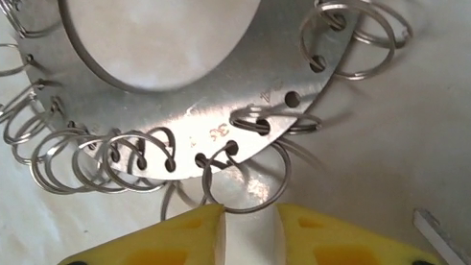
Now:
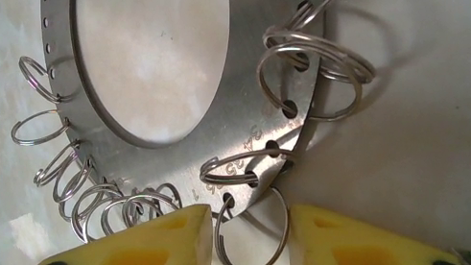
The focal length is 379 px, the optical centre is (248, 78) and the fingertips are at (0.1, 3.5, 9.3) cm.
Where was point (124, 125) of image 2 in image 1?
[104, 67]
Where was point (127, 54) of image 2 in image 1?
out of view
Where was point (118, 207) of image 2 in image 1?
[89, 152]
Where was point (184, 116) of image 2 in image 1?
[178, 65]
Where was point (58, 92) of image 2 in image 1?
[23, 26]
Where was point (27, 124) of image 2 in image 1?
out of view
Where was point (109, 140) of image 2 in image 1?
[88, 83]
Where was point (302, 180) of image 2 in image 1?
[309, 130]
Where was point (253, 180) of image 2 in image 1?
[264, 129]
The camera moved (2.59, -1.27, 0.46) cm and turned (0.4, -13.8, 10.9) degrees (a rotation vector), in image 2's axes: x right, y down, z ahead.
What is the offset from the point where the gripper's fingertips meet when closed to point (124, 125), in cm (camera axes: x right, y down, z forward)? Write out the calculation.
In image 1: (104, 67)
Lens distortion: small
With the camera's turn undone = (104, 67) rotated by (-0.4, 13.8, -10.9) degrees = (202, 88)
Parallax in x = 202 − 124 = 78 px
Pixels from centre = 202 − 248 = -46 px
Depth = (focal length × move right − pixels from centre × move ahead) / parallax = (379 × 2.59 − (-46) × 0.46) / 78 = (981.61 − (-21.16)) / 78 = 1002.77 / 78 = 12.9 cm
Right of the camera = (x − centre x) × depth / focal length = (124 − 248) × 12.9 / 379 = -4.2 cm
Down from the camera = (y − centre y) × depth / focal length = (125 − 78) × 12.9 / 379 = 1.6 cm
From the fingertips = (right, down, depth) − fingertips = (-4.2, 1.6, 12.9) − (0.1, 3.5, 9.3) = (-4.3, -1.9, 3.6) cm
Is that point where the fingertips would close? no
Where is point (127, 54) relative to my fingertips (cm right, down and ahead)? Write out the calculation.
In image 1: out of view, so can't triangulate
Depth by eye ≈ 13.2 cm
Right of the camera = (x − centre x) × depth / focal length = (127 − 248) × 13.2 / 379 = -4.2 cm
Down from the camera = (y − centre y) × depth / focal length = (54 − 78) × 13.2 / 379 = -0.8 cm
From the fingertips = (right, down, depth) − fingertips = (-4.2, -0.8, 13.2) − (0.1, 3.5, 9.3) = (-4.3, -4.3, 3.9) cm
Is that point where the fingertips would close? no
